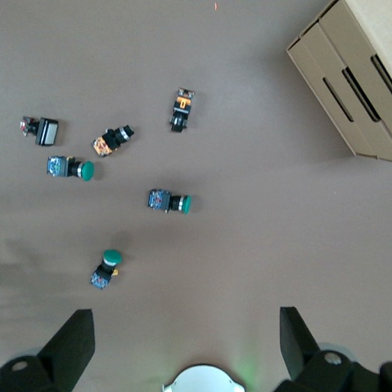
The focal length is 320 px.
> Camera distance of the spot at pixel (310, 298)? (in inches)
That's 26.4 in.
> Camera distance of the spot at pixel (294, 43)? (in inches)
That's 20.5 in.
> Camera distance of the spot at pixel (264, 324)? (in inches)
That's 27.1 in.
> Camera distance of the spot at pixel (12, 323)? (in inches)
That's 27.9 in.
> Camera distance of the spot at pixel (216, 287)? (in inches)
That's 26.5 in.
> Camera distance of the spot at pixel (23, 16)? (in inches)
That's 22.6 in.
